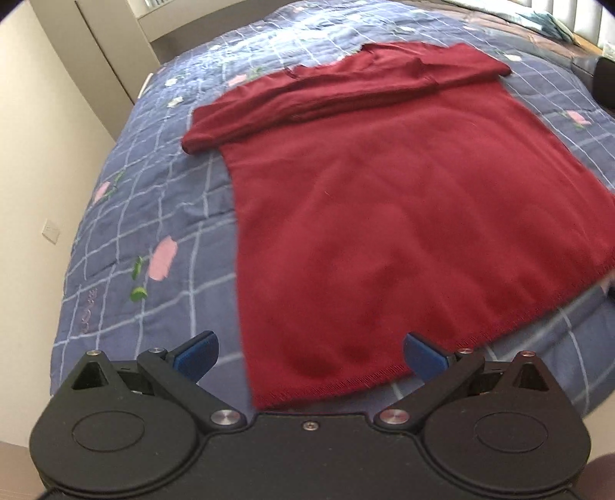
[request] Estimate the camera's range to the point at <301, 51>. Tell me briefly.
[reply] About 20.6 inches.
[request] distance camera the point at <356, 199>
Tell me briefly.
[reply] Depth: 9.5 inches.
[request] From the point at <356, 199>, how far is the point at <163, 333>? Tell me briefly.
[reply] roughly 8.0 inches
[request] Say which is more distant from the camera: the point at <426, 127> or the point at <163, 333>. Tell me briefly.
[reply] I'd go with the point at <426, 127>.
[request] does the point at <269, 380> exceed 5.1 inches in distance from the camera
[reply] Yes
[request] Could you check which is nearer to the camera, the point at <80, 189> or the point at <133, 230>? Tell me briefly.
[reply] Should be the point at <133, 230>.
